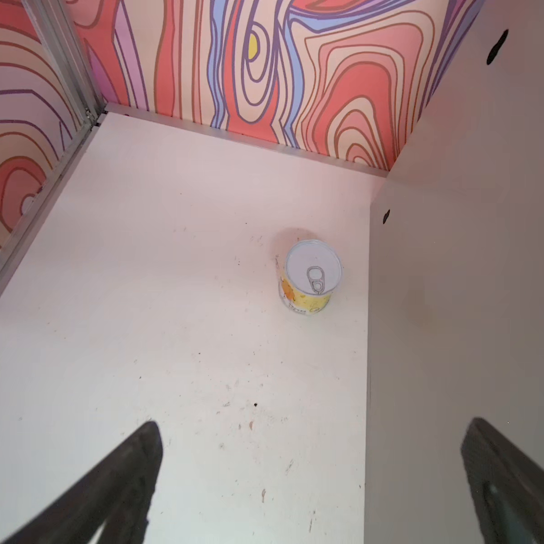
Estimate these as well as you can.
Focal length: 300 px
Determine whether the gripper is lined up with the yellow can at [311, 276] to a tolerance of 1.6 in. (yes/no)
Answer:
No
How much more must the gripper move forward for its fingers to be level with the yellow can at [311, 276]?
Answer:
27 cm
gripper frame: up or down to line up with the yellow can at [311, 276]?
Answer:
Down
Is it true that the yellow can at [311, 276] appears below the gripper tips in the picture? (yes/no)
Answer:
No
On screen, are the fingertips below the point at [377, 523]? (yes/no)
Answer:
No
